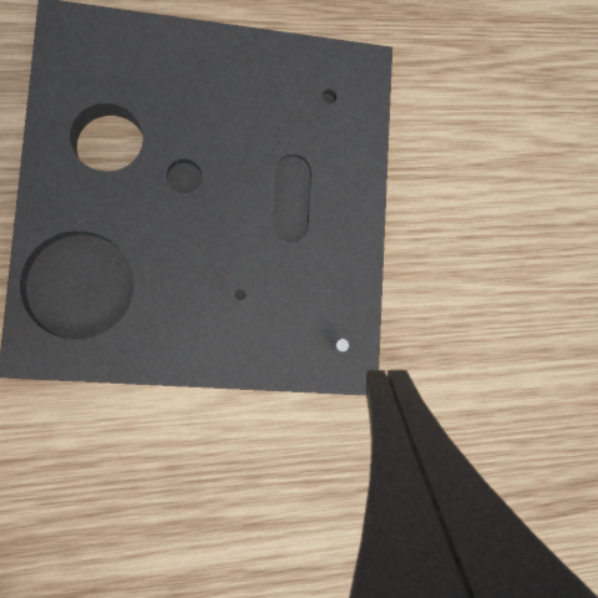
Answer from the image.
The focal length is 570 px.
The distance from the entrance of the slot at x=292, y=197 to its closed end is 0.4 cm.
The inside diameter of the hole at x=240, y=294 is 0.5 cm.
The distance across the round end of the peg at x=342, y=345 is 0.6 cm.
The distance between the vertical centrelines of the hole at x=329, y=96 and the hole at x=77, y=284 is 14.9 cm.
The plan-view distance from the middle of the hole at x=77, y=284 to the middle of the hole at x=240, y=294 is 7.2 cm.
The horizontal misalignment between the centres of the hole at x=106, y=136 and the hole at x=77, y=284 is 6.9 cm.
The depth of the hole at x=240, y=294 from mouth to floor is 0.5 cm.
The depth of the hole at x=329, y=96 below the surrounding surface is 0.5 cm.
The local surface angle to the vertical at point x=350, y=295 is 90 degrees.
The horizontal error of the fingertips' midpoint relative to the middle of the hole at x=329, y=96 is 13.2 cm.
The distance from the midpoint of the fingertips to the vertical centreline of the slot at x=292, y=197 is 8.1 cm.
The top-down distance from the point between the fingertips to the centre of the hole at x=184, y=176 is 10.8 cm.
